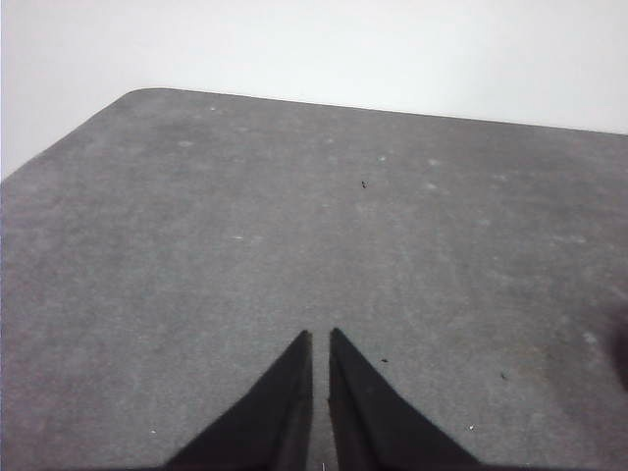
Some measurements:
Input: What's the camera's distance to the point at [322, 233], in cm?
Output: 39.5cm
Input: What's the z-distance of the point at [585, 319] from the camera, in cm?
Output: 33.0cm
Input: How far is the point at [330, 151] from where the picture was taken, in cm?
Output: 55.6cm
Input: Estimate the distance from the camera to the point at [449, 447]. [cm]
Output: 7.1cm
